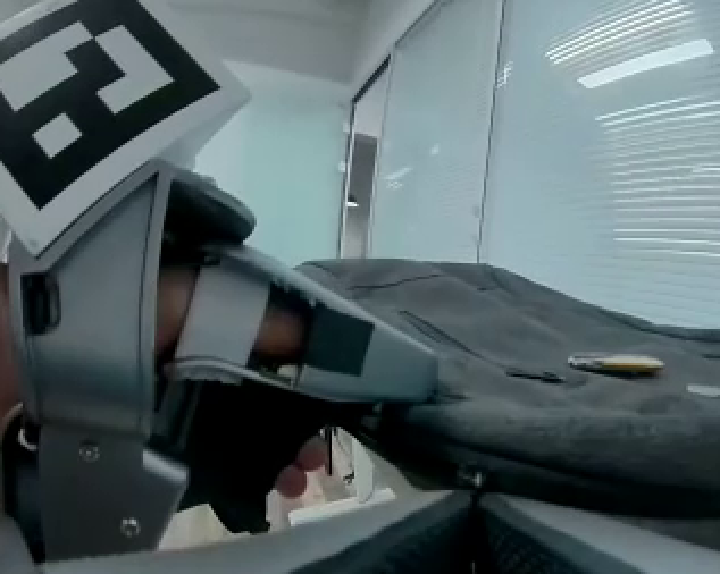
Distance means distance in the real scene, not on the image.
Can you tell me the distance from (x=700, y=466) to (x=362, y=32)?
3.713 metres

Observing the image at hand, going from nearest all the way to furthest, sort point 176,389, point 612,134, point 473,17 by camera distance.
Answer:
1. point 176,389
2. point 612,134
3. point 473,17

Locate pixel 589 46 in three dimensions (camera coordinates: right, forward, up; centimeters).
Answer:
(54.3, 67.9, 67.2)

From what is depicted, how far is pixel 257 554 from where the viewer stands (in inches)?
2.43

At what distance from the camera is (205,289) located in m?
0.096

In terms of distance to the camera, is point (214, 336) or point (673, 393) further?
point (673, 393)

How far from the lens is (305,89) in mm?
2892

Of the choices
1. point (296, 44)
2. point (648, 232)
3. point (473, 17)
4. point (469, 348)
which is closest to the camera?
point (469, 348)

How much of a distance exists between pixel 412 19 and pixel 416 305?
2.246 m

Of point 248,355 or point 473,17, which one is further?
point 473,17

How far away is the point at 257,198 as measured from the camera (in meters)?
2.865

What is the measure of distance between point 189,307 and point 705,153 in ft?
2.595

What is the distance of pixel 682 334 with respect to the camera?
9.29 inches

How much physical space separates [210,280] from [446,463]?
98mm

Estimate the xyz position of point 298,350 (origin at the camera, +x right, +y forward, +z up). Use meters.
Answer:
(-0.019, 0.107, -0.019)

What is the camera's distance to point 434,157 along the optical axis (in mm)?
1439

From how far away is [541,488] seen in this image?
8.3 cm

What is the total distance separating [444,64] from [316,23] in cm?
210.5

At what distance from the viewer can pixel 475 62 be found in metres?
1.182

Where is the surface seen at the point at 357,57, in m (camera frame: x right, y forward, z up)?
(-0.133, 2.910, 2.047)

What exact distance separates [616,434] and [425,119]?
1723 millimetres

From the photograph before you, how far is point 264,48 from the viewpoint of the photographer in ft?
9.102

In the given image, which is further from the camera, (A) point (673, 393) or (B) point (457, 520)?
(A) point (673, 393)
